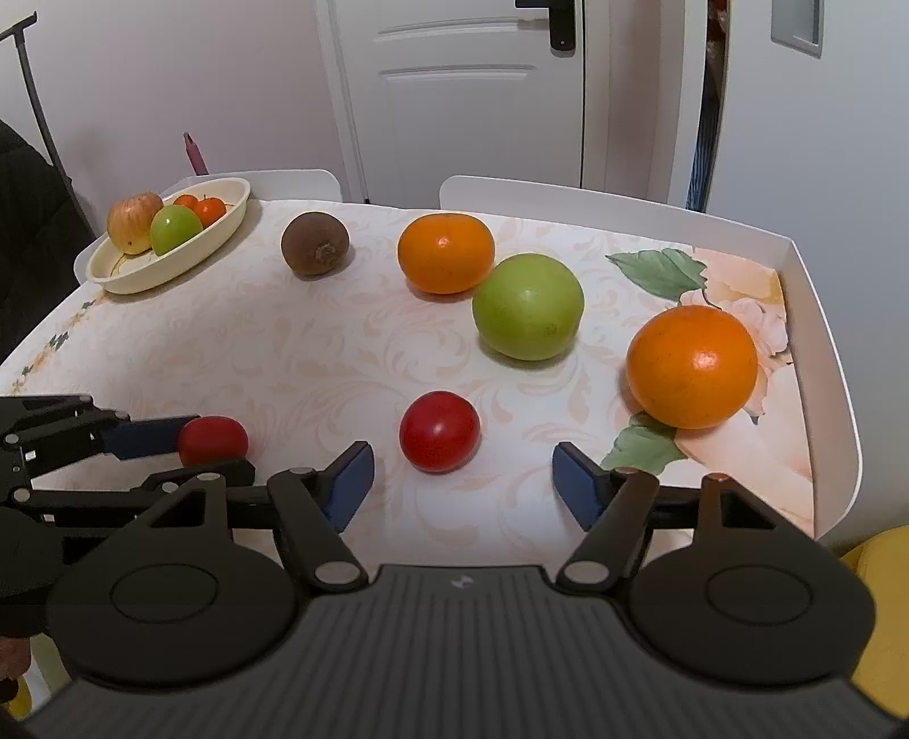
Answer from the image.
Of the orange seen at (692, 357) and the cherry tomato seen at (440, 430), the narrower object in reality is the cherry tomato.
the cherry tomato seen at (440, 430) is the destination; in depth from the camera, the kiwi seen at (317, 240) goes closer
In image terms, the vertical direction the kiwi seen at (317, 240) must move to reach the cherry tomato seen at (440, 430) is down.
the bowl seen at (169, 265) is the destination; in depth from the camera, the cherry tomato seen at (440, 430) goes farther
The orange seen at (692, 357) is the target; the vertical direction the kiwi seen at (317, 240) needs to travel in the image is down.
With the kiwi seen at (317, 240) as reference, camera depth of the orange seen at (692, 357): closer.
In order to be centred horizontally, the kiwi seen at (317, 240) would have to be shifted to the right.
